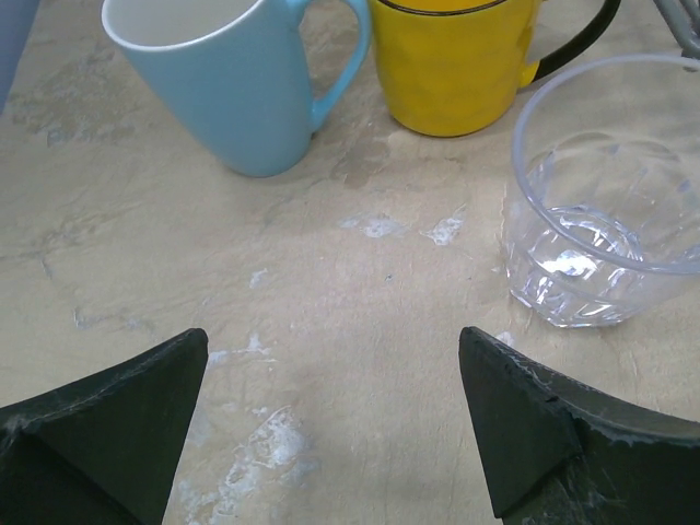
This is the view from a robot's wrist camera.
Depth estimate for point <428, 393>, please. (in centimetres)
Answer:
The range from the camera to point <428, 393> is 19.8 centimetres.
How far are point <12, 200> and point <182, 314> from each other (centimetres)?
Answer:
The Euclidean distance from point <12, 200> to point <182, 314> measures 17.4 centimetres.
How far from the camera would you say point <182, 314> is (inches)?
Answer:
The range from the camera to point <182, 314> is 9.3 inches.
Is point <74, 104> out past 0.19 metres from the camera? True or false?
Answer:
True
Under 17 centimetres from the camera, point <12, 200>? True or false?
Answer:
False
